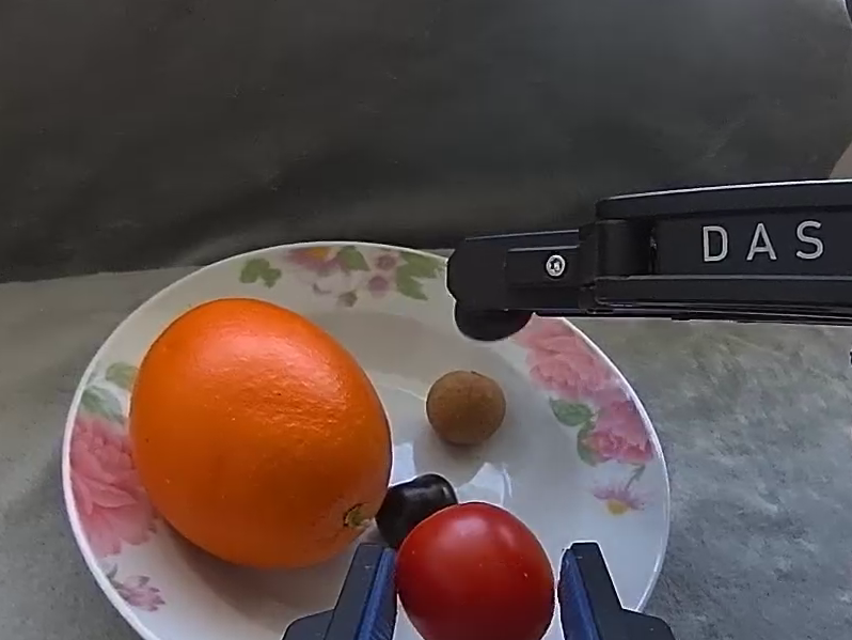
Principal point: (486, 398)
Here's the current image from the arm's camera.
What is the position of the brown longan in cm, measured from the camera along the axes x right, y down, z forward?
(-0.5, 0.4, 21.3)
